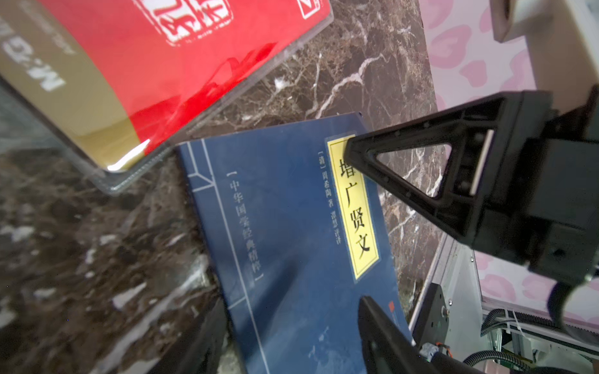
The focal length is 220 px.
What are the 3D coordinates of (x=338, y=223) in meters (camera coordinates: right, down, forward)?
(0.024, 0.022, 0.139)

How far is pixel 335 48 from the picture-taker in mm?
162

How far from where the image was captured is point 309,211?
12.3 centimetres

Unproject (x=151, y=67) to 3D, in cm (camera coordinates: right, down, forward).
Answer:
(-5.5, -4.1, 7.7)

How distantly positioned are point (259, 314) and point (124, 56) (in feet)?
0.36

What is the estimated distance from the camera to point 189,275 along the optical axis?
3.51 inches

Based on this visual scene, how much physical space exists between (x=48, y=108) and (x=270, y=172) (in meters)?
0.08

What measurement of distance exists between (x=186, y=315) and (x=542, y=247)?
0.14 meters

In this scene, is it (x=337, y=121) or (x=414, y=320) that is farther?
(x=414, y=320)

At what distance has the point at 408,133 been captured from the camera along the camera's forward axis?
126 mm

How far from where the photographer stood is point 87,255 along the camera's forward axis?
68 mm

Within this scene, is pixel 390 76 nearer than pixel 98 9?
No

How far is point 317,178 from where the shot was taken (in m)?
0.13

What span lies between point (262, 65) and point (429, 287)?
311mm

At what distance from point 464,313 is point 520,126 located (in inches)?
16.43

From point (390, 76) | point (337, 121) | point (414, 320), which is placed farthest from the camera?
point (414, 320)

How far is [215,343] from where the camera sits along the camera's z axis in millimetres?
78

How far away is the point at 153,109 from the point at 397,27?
0.27m

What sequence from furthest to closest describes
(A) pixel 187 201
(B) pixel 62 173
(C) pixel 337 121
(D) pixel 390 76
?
(D) pixel 390 76, (C) pixel 337 121, (A) pixel 187 201, (B) pixel 62 173

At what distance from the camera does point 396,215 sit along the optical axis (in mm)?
229

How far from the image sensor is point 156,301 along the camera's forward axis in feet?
0.27

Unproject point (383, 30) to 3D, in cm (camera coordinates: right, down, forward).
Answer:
(8.3, -14.7, 21.8)
